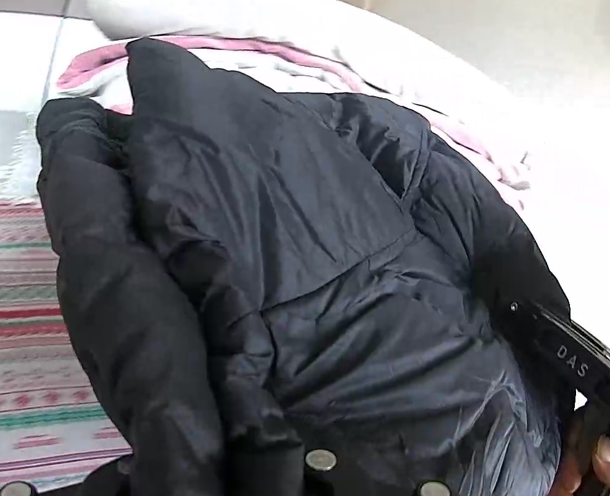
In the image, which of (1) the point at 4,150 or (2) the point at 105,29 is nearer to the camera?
(2) the point at 105,29

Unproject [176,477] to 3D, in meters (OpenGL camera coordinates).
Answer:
(-0.025, -0.048, -0.065)

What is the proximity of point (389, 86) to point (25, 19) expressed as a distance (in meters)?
1.96

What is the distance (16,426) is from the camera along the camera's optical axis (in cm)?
21.4

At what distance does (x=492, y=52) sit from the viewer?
5.498ft

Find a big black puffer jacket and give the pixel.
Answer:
[300,253]

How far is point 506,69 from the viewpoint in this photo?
5.362 feet

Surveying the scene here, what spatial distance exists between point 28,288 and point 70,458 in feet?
0.78

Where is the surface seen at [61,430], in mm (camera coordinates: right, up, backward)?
(-195, -148, -236)

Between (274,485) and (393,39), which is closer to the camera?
(274,485)

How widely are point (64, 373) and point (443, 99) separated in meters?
0.67

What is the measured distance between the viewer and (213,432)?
0.252 feet

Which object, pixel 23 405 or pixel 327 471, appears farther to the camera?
pixel 23 405

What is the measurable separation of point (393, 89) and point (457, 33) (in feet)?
5.73

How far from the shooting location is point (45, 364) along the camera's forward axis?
285mm

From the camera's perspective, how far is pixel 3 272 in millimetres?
359

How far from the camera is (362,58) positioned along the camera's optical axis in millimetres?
540

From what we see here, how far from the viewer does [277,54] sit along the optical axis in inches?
21.23
